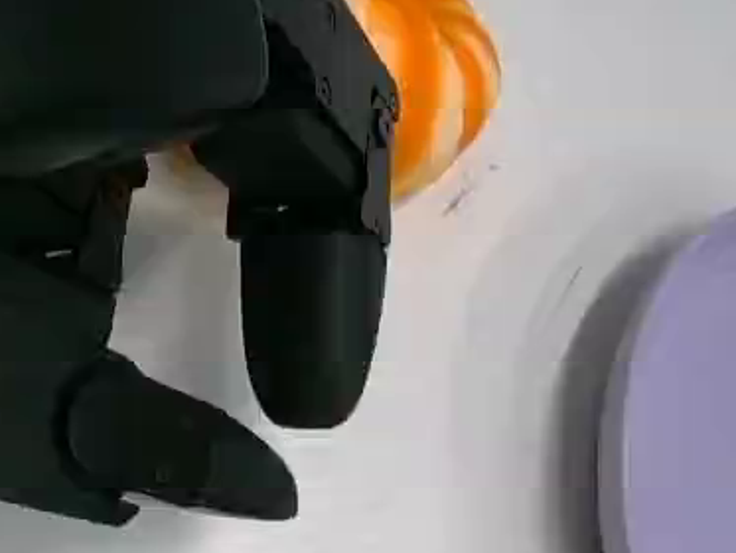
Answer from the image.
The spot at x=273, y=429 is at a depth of 7.3 in.
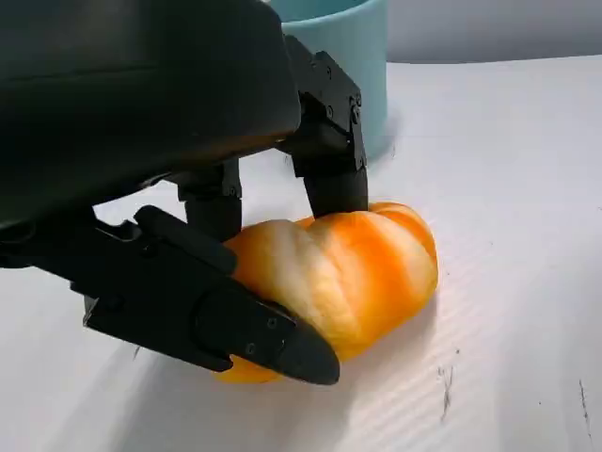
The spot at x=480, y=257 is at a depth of 7.2 in.
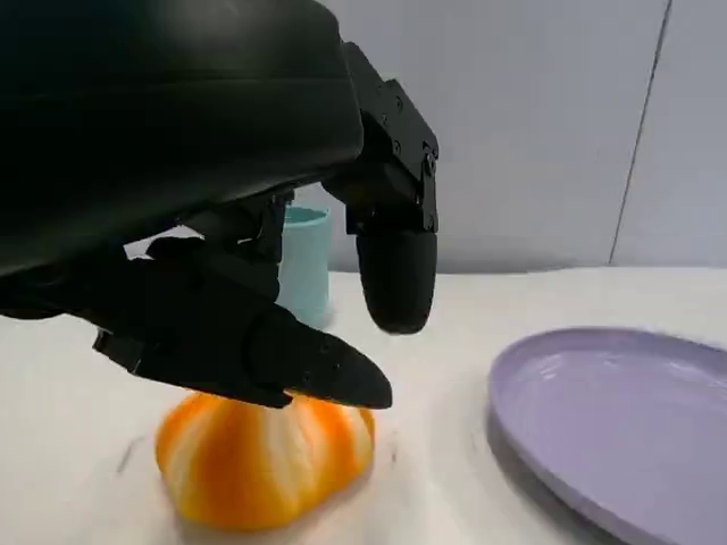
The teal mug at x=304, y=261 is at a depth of 14.1 in.
